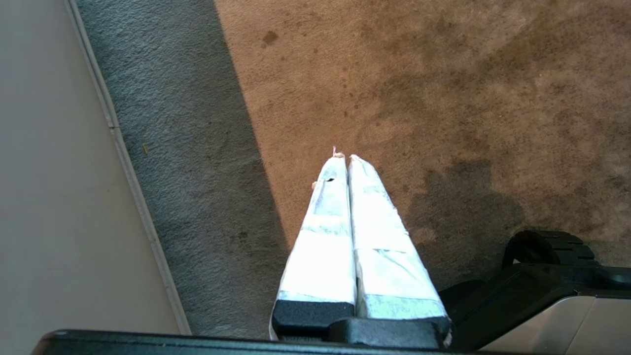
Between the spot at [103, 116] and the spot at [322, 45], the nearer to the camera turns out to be the spot at [103, 116].
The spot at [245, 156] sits 0.530 meters from the camera.
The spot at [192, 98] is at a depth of 0.520 meters.
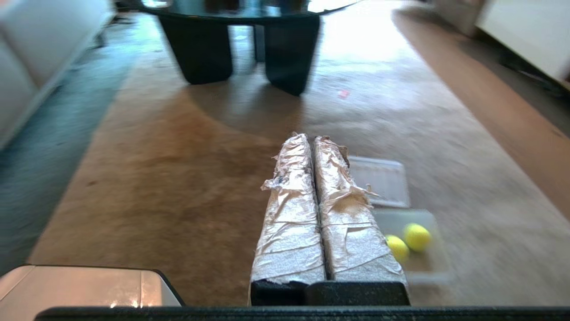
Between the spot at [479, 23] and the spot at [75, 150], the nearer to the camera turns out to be the spot at [75, 150].
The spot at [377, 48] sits 1.614 meters from the camera.
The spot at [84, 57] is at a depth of 1.477 meters.
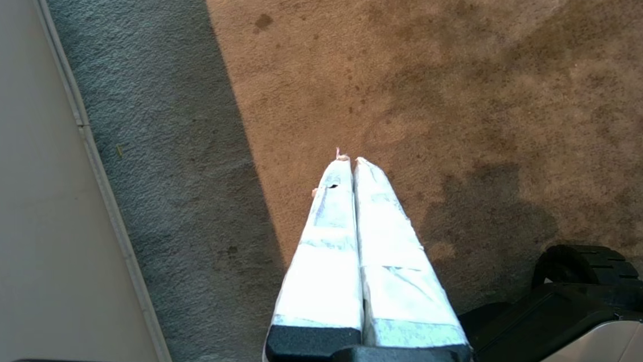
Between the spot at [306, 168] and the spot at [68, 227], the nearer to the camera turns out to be the spot at [68, 227].
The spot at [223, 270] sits 0.547 meters from the camera.
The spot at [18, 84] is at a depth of 0.291 meters.
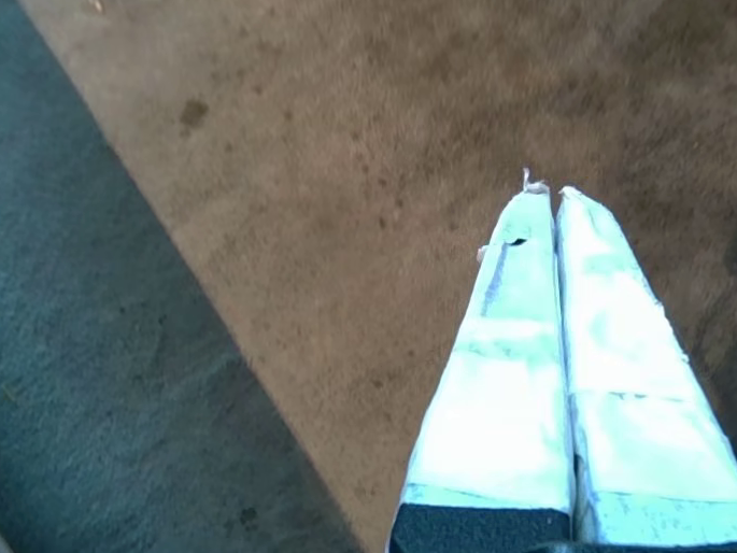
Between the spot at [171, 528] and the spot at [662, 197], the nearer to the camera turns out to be the spot at [662, 197].
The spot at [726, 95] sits 0.482 meters from the camera.
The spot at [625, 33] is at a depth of 0.491 meters.
